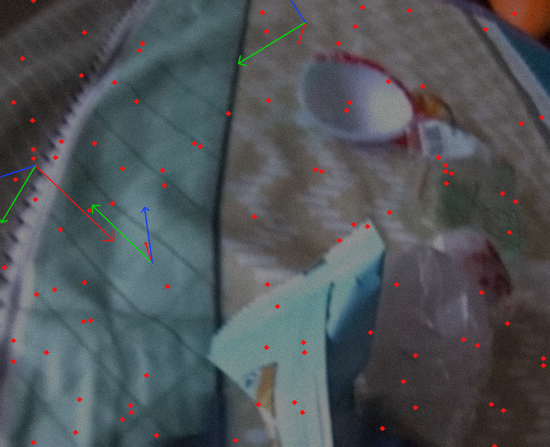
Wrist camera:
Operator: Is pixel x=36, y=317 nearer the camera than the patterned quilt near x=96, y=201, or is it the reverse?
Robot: Pixel x=36, y=317
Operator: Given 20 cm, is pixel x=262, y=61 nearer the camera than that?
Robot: No
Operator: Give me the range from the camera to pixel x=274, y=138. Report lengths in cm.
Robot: 22.7 cm
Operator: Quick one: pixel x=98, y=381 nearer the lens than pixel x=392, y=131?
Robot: Yes
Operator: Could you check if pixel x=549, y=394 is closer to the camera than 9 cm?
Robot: No
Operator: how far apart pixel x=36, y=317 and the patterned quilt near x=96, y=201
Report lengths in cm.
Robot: 6.1 cm
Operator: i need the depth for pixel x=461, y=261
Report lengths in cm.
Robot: 15.0 cm
